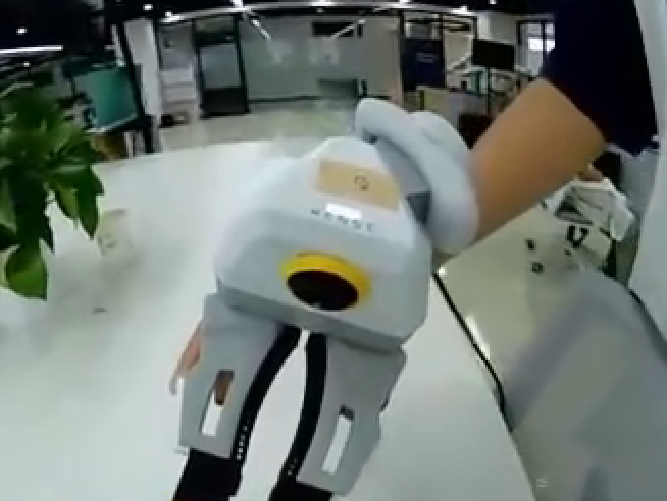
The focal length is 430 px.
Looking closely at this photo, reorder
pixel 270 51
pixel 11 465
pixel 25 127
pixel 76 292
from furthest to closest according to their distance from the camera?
pixel 270 51 → pixel 76 292 → pixel 25 127 → pixel 11 465

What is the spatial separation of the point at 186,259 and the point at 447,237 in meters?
0.611

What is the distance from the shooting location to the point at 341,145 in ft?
0.472

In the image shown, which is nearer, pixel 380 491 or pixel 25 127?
pixel 380 491

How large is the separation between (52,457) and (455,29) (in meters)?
6.958

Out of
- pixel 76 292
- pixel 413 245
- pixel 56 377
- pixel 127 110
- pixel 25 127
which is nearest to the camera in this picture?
pixel 413 245

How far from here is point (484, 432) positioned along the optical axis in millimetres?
369

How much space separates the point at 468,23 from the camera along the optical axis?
573.1 centimetres

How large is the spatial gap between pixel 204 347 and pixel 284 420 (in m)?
0.244

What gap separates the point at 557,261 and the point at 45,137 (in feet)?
9.434

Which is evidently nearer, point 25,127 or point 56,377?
point 56,377

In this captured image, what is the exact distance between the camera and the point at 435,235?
0.153m

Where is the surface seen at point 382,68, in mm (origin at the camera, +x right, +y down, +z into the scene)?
(895, -2852, 6324)

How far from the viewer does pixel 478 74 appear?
4.824 metres

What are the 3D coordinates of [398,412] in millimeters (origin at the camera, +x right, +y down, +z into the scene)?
(68, 150, 391)

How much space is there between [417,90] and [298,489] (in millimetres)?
6290

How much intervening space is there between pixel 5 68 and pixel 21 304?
525.8cm

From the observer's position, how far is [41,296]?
1.494ft

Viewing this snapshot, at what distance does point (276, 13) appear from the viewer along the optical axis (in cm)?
587.2

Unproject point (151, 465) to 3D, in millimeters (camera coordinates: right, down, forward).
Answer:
(-153, 186, 315)

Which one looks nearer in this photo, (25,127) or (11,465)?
(11,465)

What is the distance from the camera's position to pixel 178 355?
0.459 metres

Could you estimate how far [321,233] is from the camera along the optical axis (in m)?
0.123
